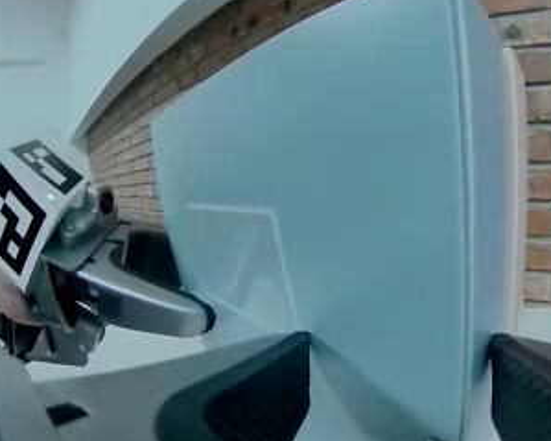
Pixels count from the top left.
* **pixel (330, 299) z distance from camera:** 8.8 centimeters
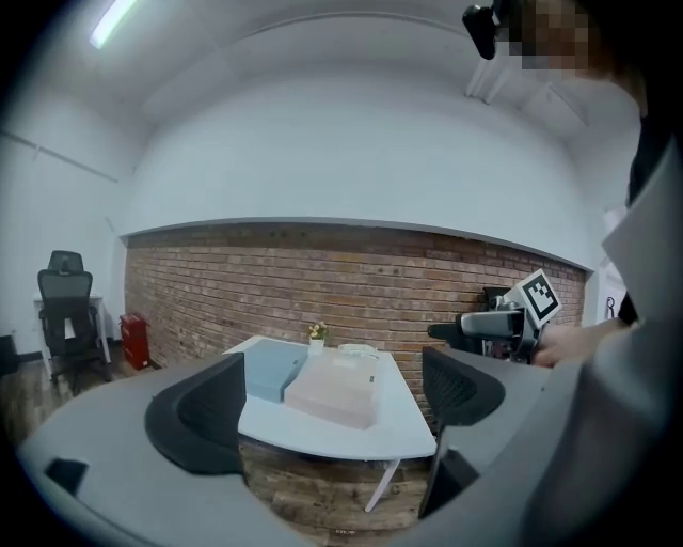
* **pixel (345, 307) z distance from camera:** 85.9 centimeters
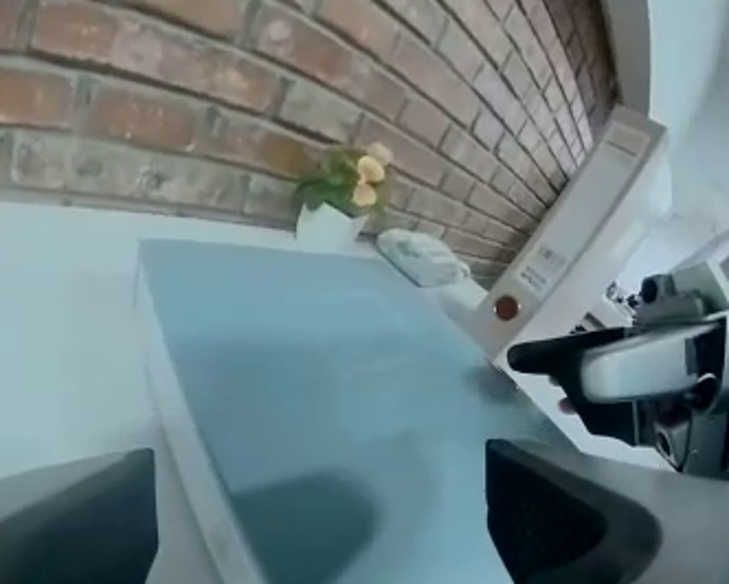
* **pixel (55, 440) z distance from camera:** 11.8 centimeters
